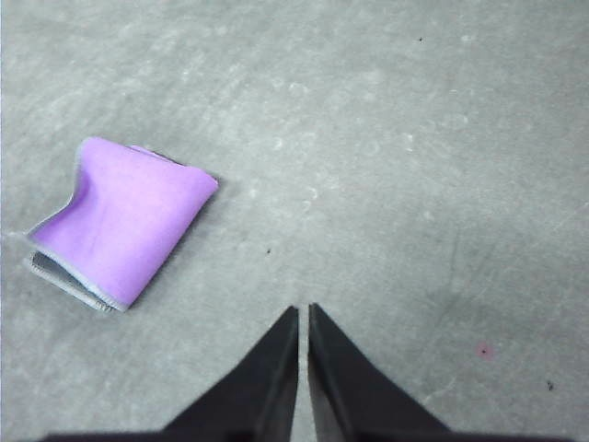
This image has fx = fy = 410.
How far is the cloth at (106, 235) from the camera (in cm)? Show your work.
True size ≈ 13.3 cm
Edges: (71, 294), (156, 154)
Apparent size = √((156 - 71)² + (294 - 154)²) = 164 px
Depth = focal length × true size / apparent size = 410 × 13.3 / 164 = 33.2 cm
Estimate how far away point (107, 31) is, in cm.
50.6
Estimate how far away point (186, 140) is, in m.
0.389
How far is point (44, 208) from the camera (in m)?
0.390
